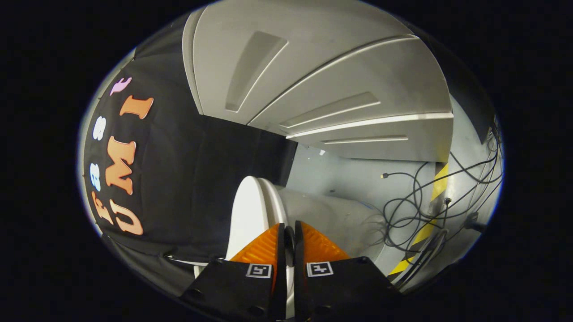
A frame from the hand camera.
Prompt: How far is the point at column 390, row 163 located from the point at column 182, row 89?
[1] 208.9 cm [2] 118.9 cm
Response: [2] 118.9 cm

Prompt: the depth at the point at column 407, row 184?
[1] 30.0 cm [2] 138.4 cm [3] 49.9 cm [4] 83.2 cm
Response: [1] 30.0 cm

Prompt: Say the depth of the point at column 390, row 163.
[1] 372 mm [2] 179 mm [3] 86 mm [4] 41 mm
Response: [1] 372 mm

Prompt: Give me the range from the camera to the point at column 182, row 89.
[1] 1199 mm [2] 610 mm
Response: [2] 610 mm

